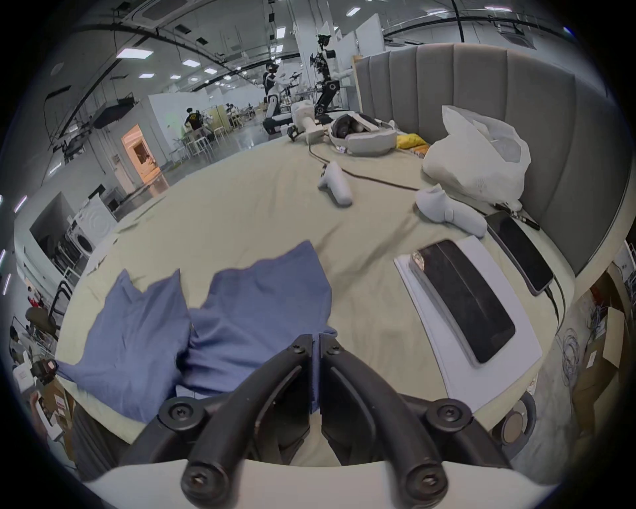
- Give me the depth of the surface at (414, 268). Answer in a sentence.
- From the look of it, the surface at (414, 268) is 0.220 m from the camera.
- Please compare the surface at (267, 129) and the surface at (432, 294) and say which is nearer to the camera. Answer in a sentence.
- From the camera's viewpoint, the closer of the surface at (267, 129) and the surface at (432, 294) is the surface at (432, 294).
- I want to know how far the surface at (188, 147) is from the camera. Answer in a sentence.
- In camera coordinates, the surface at (188, 147) has a depth of 4.337 m.
